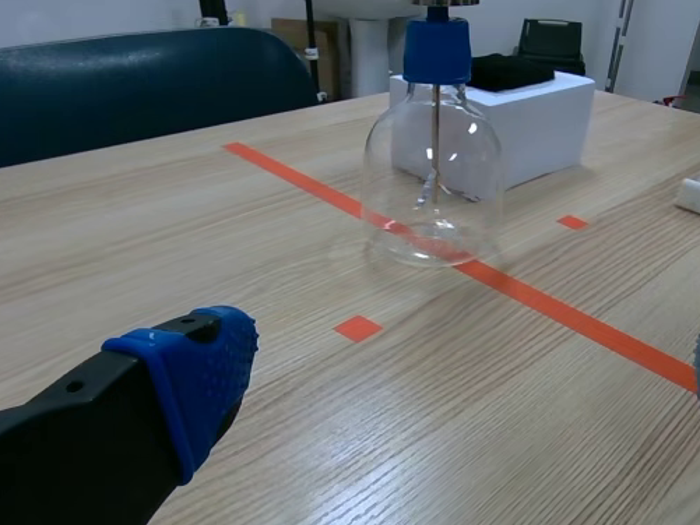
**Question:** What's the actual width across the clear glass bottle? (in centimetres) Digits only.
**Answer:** 8.6

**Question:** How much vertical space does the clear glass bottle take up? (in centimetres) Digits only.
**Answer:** 10.7

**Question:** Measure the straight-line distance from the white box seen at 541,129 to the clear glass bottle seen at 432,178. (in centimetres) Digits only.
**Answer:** 20.3

